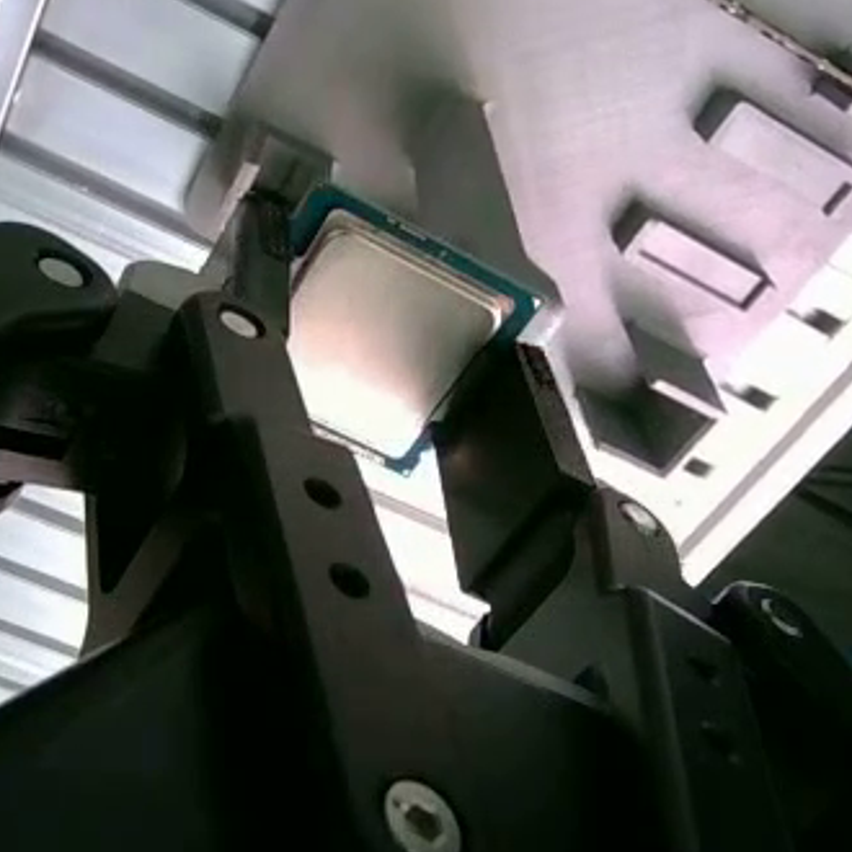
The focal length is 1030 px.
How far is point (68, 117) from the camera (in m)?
0.364
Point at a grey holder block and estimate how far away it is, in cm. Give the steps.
Position in the image: (734, 125)
Edge pixels: (706, 108), (851, 197)
Span in pixels = √((851 − 706)² + (197 − 108)²) = 170 px
Real span ≈ 6.0 cm
Distance = focal length × real span / span in pixels = 1030 × 6.0 / 170 = 36.4 cm
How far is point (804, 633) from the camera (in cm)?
11.4
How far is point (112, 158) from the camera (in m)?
0.371
